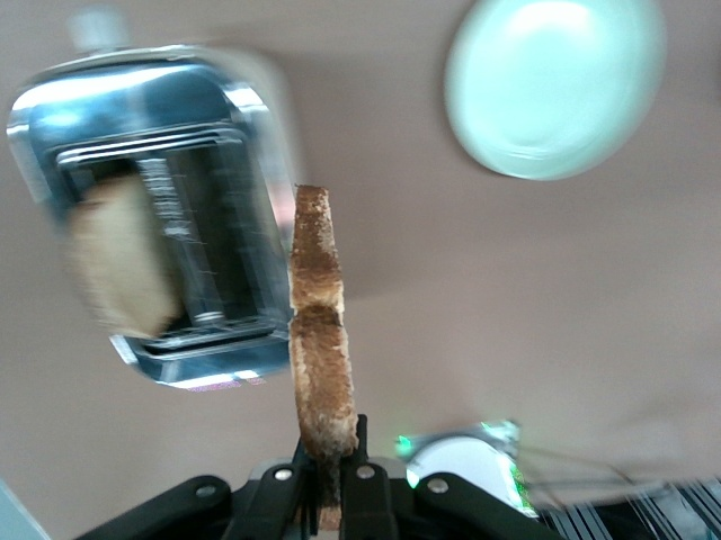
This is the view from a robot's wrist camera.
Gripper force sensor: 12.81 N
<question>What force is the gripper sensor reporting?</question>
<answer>The gripper force sensor reads 12.81 N.</answer>
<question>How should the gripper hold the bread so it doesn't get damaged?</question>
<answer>Gently, without squeezing hard</answer>
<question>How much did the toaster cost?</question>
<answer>I can't tell the toaster's price from a photo.</answer>
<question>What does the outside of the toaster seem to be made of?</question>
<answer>Shiny metal</answer>
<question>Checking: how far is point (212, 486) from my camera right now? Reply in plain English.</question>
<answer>It's roughly 0.109 m from the lens.</answer>
